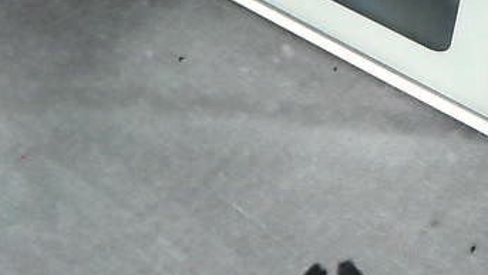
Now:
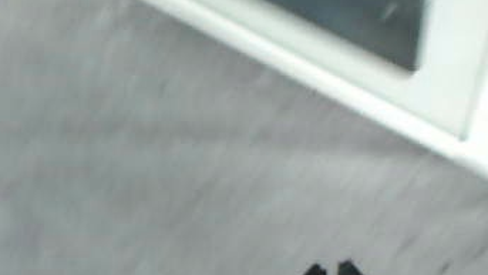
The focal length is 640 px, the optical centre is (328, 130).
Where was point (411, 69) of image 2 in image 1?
[439, 47]
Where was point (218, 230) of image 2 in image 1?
[238, 204]
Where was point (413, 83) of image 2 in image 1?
[441, 60]
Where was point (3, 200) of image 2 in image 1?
[21, 169]
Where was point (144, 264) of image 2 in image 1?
[163, 237]
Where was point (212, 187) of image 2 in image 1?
[233, 160]
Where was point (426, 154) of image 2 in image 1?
[453, 131]
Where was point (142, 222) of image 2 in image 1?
[161, 195]
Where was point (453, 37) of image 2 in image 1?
out of view
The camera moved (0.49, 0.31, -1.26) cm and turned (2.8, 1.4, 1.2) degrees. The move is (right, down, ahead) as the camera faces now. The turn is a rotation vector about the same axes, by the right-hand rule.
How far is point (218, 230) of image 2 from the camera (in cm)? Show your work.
Same point in image 1: (238, 204)
Lens distortion: small
Without the rotation = (238, 204) rotated by (-2.8, -1.4, -1.2) degrees = (223, 238)
Parallax in y = 238 − 230 = 8 px, too small to triangulate
Estimated depth ≈ 37.0 cm
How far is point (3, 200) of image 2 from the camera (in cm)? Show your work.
Same point in image 1: (21, 169)
Lens distortion: small
Without the rotation = (21, 169) rotated by (-2.8, -1.4, -1.2) degrees = (1, 208)
Parallax in y = 208 − 200 = 8 px, too small to triangulate
Estimated depth ≈ 38.3 cm
